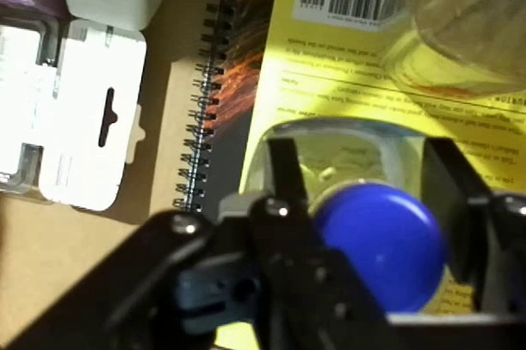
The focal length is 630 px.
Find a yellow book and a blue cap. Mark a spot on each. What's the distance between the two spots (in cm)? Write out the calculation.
Yellow book: at (324, 71), depth ~ 31.1 cm
Blue cap: at (380, 247), depth ~ 14.0 cm
Gap in the image plane ~ 5.4 cm
Depth gap = 31.1 - 14.0 = 17.1 cm
Distance = sqrt(gap in the image plane**2 + depth gap**2) = sqrt(5.4**2 + 17.1**2) = 17.9 cm
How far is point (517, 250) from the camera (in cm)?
10.8
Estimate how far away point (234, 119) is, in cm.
34.1
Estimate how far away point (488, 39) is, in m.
0.18
